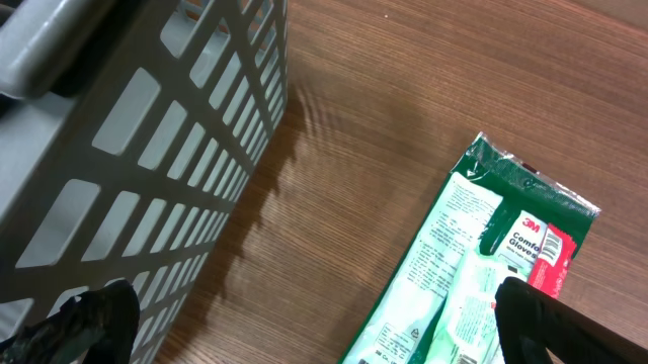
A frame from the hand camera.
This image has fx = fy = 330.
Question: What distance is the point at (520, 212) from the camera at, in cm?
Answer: Approximately 31.5 centimetres.

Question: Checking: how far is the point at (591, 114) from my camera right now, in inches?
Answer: Approximately 13.5 inches.

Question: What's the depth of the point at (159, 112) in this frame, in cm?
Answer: Approximately 12.9 centimetres.

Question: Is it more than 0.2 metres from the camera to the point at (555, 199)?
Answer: Yes.

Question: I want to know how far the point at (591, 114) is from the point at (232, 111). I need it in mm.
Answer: Approximately 371 millimetres.

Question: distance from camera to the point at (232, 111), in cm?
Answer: Approximately 30.7 centimetres.

